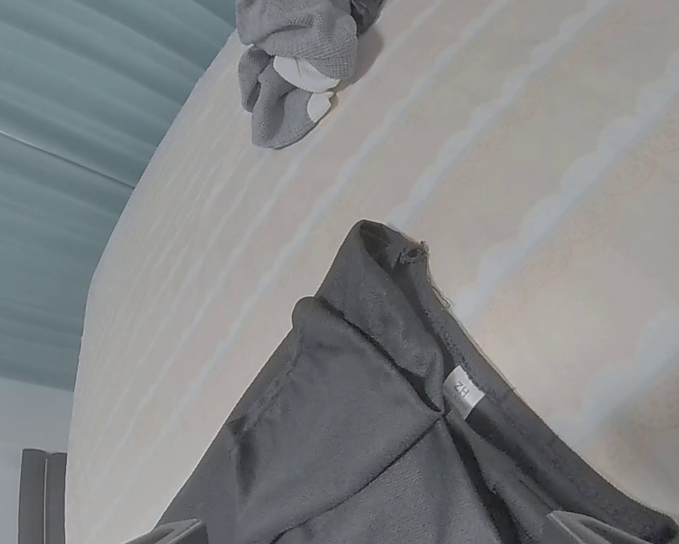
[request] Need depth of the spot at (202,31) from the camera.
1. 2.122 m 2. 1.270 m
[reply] 2.
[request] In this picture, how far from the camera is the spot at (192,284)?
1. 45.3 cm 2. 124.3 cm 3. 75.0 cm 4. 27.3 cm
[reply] 1.
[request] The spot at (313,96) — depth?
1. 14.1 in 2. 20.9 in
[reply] 1.
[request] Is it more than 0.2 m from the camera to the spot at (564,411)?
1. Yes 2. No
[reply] 2.
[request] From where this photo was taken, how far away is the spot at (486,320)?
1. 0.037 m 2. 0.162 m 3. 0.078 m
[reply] 2.
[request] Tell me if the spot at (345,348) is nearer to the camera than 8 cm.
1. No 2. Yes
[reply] 1.
